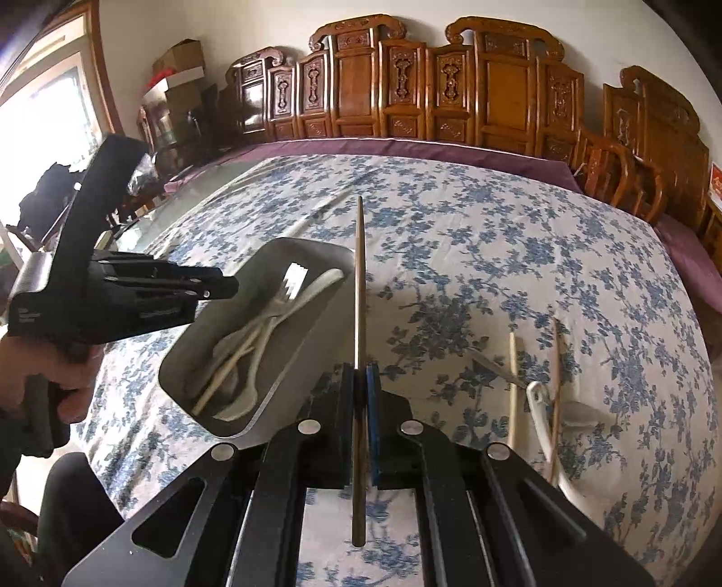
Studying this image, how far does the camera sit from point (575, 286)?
10.69 inches

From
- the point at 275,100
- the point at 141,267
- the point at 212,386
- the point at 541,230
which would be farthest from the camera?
the point at 275,100

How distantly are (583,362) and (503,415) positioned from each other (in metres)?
0.111

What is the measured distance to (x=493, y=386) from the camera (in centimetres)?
21.3

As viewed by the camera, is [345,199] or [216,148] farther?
[216,148]

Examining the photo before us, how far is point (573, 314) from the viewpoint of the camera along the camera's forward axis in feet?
0.807

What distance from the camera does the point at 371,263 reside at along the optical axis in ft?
1.109

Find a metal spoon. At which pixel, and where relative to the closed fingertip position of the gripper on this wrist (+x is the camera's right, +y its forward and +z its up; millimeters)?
(497, 368), offset (121, 92, -20)

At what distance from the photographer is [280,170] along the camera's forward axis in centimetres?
62.6

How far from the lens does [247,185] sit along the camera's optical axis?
599 mm

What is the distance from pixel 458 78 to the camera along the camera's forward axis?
2.726 ft

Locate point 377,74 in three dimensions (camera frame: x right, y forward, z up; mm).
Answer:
(84, 964, 1074)

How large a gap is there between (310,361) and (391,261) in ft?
0.572

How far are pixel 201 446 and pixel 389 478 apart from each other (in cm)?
21.9

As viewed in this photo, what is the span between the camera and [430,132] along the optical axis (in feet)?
3.409

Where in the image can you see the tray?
(312, 361)

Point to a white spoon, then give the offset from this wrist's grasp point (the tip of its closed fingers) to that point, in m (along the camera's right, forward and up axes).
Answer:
(542, 416), offset (0.152, 0.053, -0.056)

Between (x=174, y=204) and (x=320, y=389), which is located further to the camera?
(x=174, y=204)

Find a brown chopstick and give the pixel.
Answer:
(360, 280)

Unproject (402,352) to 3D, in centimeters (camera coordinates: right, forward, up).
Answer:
(3.9, 24.9, -4.4)

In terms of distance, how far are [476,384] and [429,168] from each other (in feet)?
1.567
